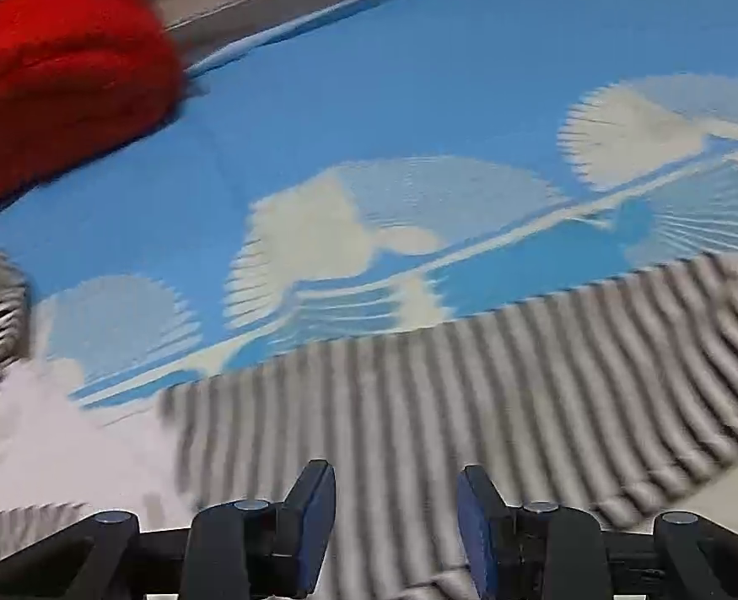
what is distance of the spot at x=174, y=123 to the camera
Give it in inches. 30.8
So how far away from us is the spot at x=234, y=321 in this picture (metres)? 0.465
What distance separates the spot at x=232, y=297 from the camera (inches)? 19.1
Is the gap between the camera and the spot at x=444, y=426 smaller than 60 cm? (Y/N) Y
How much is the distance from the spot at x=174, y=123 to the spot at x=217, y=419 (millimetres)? 531
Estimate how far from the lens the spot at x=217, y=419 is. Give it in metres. 0.379
